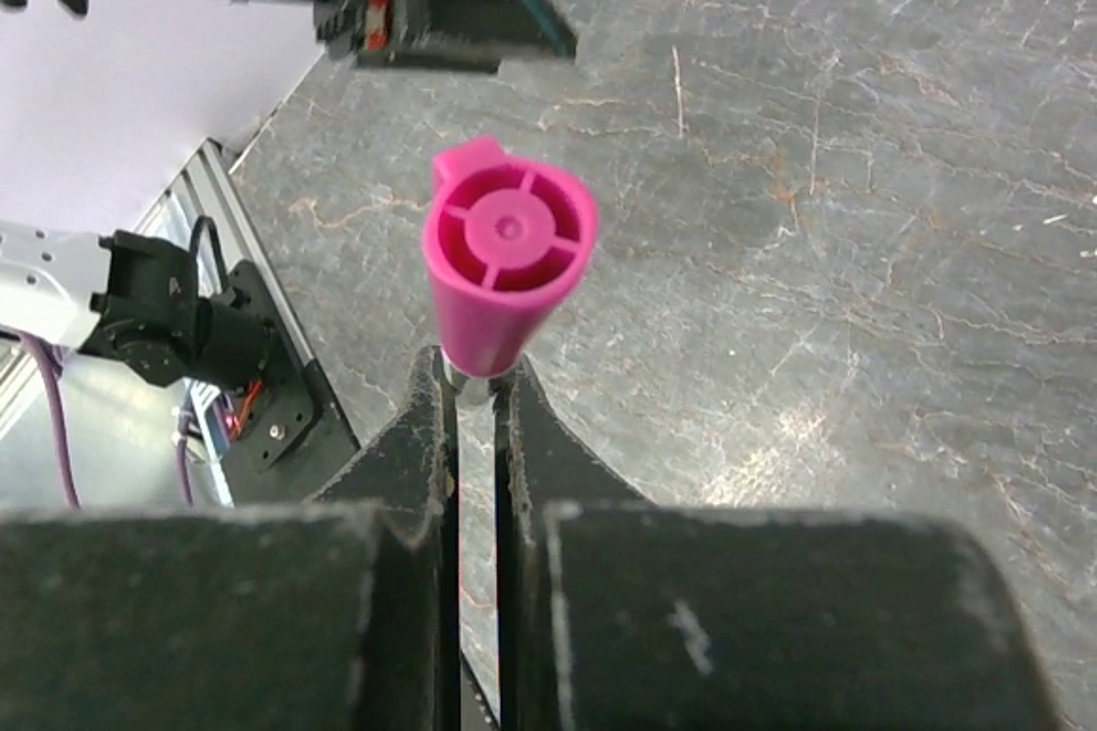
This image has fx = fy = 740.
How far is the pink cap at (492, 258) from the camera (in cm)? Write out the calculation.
Real size: about 1.6 cm
Edges: (423, 248), (582, 272)
Size in pixels = sqrt((582 - 423)^2 + (272 - 248)^2) = 161 px
Distance from the camera = focal length * real size / size in pixels = 740 * 1.6 / 161 = 7.4 cm
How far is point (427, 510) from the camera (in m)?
0.081
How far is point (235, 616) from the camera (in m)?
0.036
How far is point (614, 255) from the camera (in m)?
0.438
